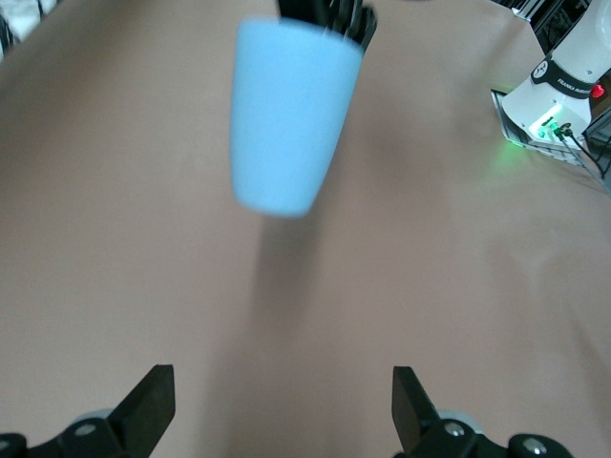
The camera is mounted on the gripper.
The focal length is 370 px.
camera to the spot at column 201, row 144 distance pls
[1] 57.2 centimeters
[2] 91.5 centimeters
[1] 57.2 centimeters
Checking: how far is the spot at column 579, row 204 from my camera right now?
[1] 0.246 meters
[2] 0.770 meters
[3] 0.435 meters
[2] 0.770 meters
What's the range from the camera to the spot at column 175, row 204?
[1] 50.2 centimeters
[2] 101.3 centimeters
[1] 50.2 centimeters
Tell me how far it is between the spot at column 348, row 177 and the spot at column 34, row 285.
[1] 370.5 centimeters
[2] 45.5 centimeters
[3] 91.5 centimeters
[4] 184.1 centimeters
[2] 45.5 centimeters
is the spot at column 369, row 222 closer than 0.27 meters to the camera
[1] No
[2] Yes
[1] No
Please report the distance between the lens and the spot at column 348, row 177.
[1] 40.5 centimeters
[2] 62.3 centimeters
[2] 62.3 centimeters
